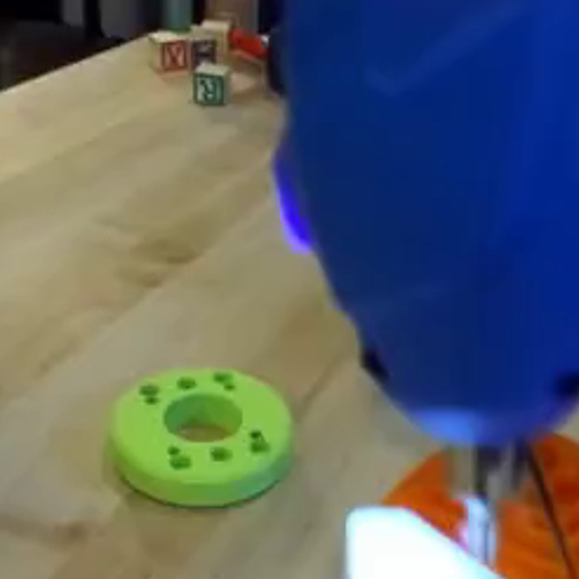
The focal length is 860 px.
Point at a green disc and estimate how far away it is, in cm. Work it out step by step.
Pixel: (201, 429)
Edge pixels: (109, 437), (290, 437)
Apparent size = 290 − 109 = 181 px
Physical size ≈ 8.5 cm
Distance from the camera = focal length × physical size / apparent size = 860 × 8.5 / 181 = 40.4 cm
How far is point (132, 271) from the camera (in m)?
0.562
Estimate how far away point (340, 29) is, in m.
0.084
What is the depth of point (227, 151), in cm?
73.8
